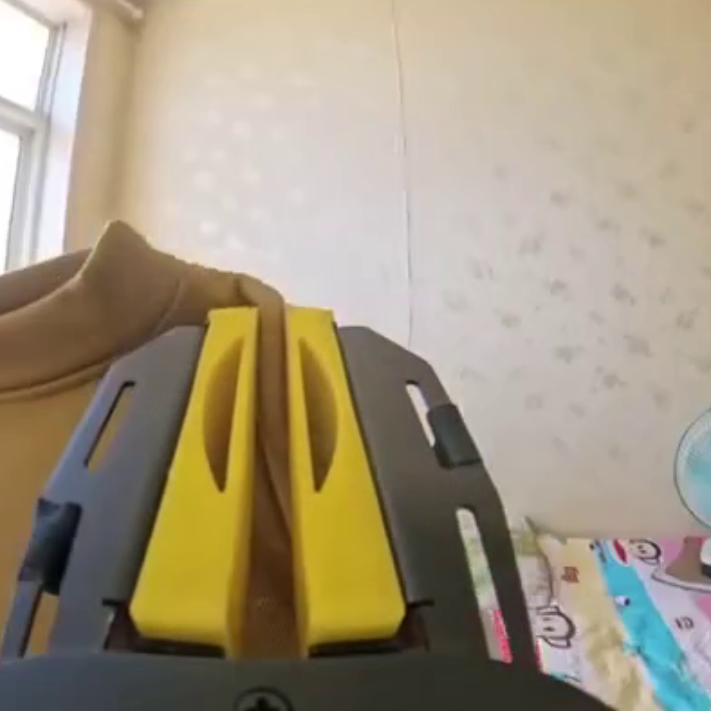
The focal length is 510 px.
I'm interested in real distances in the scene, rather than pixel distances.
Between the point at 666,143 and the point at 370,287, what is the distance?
1.245 metres

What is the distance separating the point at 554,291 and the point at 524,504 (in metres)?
0.736

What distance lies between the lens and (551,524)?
1.687 metres

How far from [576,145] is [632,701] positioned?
1.696 meters

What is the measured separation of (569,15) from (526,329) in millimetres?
1281

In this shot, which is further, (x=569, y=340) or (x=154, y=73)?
(x=154, y=73)

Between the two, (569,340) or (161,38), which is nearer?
(569,340)

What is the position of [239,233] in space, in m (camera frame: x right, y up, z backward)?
(-0.493, 0.524, -2.105)

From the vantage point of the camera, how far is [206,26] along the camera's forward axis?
7.382 ft

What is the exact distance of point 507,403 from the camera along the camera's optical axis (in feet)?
5.758

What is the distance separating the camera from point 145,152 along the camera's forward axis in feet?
7.571

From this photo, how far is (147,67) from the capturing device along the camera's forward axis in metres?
2.356

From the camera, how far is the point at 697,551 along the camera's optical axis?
142.1cm

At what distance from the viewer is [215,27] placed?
223.3 centimetres

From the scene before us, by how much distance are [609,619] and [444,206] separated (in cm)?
143.5

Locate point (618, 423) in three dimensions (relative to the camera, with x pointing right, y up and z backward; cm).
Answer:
(90.1, -23.3, -163.9)

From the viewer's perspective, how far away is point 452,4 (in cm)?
185.2

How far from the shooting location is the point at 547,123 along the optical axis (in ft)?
5.692

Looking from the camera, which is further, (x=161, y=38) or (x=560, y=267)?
(x=161, y=38)

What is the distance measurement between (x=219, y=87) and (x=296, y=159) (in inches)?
25.03

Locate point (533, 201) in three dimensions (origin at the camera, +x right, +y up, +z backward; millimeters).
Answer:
(652, 540, -1747)
